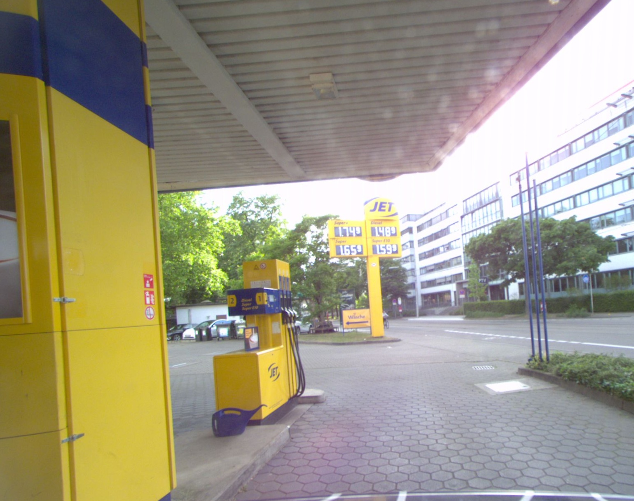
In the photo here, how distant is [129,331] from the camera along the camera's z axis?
110 inches

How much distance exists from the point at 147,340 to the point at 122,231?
0.75m

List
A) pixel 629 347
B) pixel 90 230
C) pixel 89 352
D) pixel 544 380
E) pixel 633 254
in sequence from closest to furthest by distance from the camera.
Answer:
pixel 89 352, pixel 90 230, pixel 544 380, pixel 629 347, pixel 633 254

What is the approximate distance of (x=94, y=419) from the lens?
7.92 ft

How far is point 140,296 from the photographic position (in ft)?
9.66

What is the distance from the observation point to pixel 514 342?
14.8m

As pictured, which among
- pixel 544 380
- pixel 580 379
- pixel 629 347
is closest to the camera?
pixel 580 379

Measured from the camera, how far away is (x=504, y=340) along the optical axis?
16.1 m

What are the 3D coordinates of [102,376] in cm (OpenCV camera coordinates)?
(-124, 77, 252)

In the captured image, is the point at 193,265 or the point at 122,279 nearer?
the point at 122,279

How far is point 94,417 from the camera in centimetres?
242

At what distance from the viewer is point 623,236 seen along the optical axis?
1282 inches

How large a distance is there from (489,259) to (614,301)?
13.4 metres

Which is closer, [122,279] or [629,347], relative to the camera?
[122,279]

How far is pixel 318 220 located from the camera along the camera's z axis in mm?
27555

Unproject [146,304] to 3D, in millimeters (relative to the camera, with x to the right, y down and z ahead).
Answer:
(-1149, 404, 2981)

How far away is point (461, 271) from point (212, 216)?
141 feet

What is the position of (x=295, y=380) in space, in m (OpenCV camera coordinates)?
(-0.29, 1.94, 5.65)

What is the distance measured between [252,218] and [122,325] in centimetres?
6297

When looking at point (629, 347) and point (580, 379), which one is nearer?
point (580, 379)

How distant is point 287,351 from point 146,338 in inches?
123

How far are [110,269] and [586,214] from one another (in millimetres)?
46863

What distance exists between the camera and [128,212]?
2987 mm
